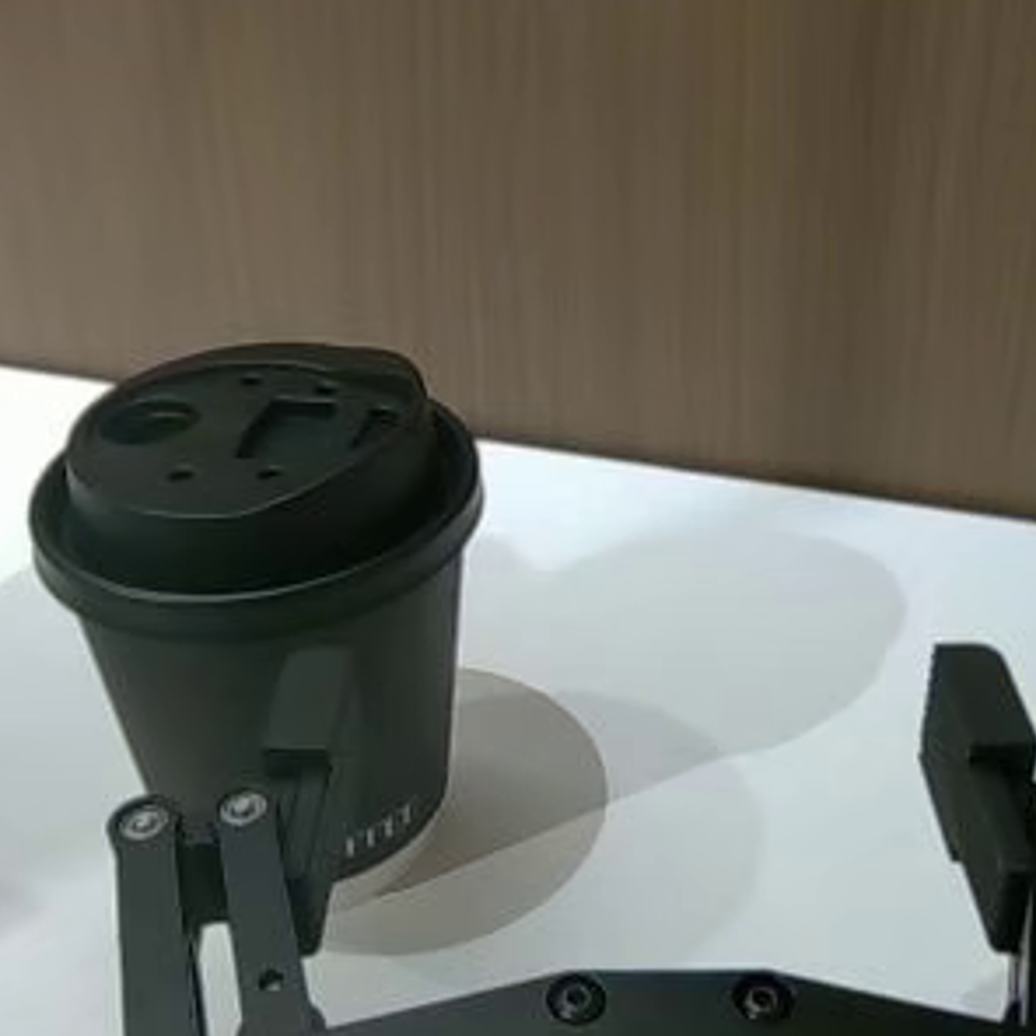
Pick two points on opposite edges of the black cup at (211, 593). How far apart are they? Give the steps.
Real span ≈ 7.8 cm
Edges: (41, 572), (455, 623)
Apparent span = √((455 − 41)² + (623 − 572)²) = 417 px
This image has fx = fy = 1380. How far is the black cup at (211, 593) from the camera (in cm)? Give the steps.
Distance = focal length × real span ÷ apparent span = 1380 × 7.8 ÷ 417 = 25.8 cm
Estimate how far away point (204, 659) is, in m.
0.247
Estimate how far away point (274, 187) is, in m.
0.465
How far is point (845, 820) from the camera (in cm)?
32.1
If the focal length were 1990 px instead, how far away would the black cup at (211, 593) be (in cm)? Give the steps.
Distance = focal length × real span ÷ apparent span = 1990 × 7.8 ÷ 417 = 37.2 cm
